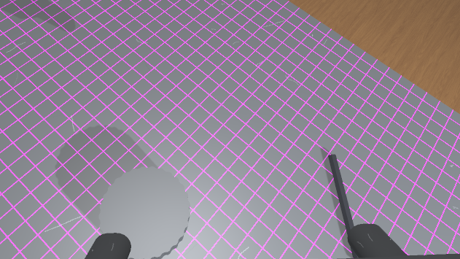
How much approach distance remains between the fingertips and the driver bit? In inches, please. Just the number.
4.7
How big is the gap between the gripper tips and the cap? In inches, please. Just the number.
3.9
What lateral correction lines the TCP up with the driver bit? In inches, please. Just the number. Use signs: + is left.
-3.6
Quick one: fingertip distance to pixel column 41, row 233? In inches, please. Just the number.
6.5
